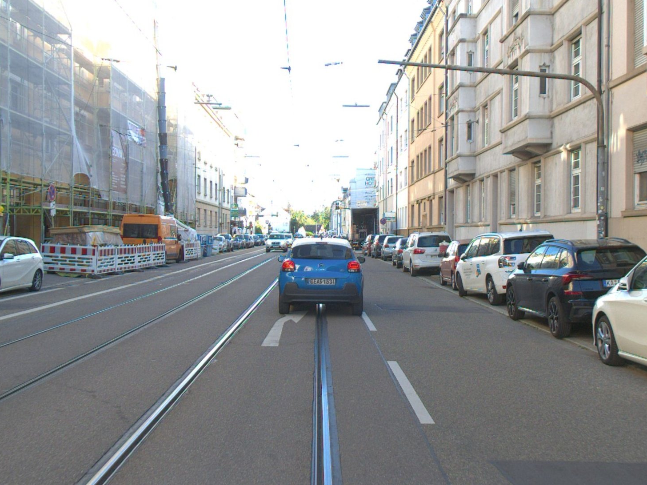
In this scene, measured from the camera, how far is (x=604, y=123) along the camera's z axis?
60.7ft

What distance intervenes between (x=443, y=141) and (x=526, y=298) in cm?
3196

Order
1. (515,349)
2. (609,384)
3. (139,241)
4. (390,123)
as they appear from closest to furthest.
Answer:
(609,384) < (515,349) < (139,241) < (390,123)

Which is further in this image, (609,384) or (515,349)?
(515,349)

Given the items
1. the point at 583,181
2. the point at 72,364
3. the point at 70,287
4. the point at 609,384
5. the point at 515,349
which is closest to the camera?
the point at 609,384

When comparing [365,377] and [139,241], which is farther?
[139,241]

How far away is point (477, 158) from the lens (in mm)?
35321

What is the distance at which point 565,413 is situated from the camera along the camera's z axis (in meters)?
6.48

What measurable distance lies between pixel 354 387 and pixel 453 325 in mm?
5997

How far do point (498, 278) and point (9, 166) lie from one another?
16617 millimetres

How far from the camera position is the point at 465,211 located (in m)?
38.0

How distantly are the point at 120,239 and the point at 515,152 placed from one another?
17321 millimetres

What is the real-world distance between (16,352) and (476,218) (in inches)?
1119

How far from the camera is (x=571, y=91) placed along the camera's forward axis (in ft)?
73.3

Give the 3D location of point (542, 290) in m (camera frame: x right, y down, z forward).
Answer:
(3.67, 0.77, 11.93)

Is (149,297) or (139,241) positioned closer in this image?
(149,297)

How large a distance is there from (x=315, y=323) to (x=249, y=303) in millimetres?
4022

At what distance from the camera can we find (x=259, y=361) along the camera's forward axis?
888 cm

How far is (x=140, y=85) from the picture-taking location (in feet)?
136

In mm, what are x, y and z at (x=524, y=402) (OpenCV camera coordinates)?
(1958, 1479, 6957)

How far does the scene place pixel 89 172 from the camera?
32.8 m

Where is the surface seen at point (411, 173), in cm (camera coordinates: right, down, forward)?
(741, -556, 6032)

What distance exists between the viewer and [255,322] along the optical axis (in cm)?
1304
